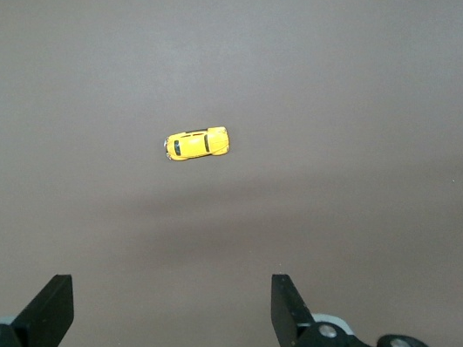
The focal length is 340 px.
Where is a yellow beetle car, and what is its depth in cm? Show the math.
Pixel: (196, 144)
Opposite edges: (164, 148), (228, 139)
Apparent size = sqrt((228 - 164)^2 + (148 - 139)^2) = 65 px
True size ≈ 11.0 cm
Depth = focal length * true size / apparent size = 340 * 11.0 / 65 = 57.5 cm
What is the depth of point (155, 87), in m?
0.581
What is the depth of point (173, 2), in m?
0.561
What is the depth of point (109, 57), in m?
0.575
